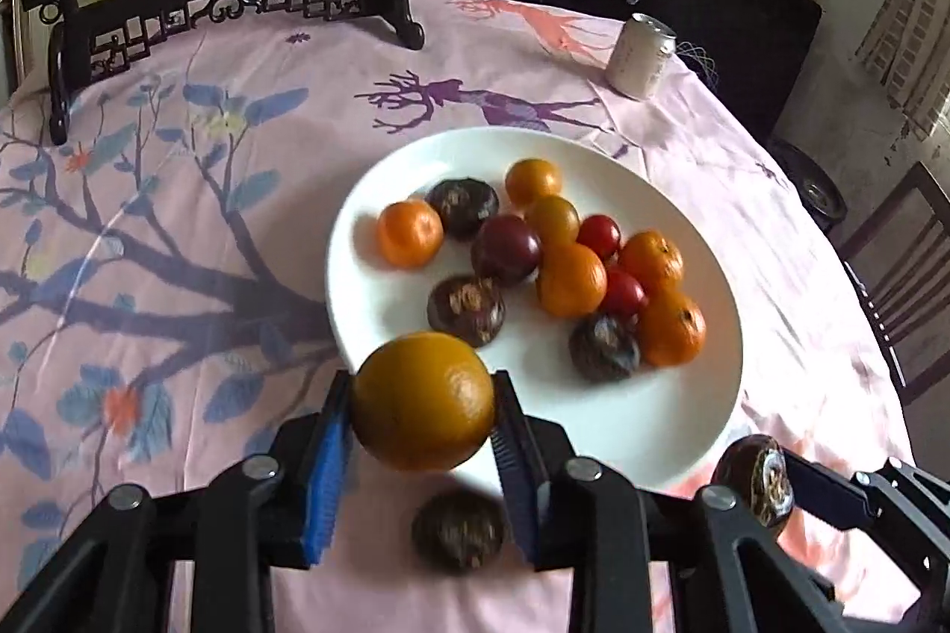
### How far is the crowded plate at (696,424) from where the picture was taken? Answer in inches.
8.2 in

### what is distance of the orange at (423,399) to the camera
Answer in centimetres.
9.9 cm

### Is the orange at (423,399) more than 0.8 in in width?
yes

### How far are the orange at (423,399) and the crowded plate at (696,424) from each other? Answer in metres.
0.195 m

